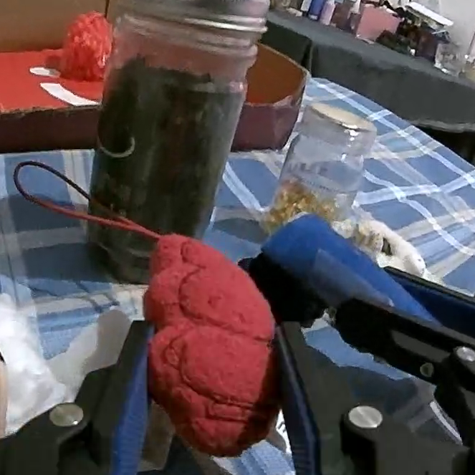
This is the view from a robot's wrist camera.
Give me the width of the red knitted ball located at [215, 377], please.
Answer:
3.2 cm
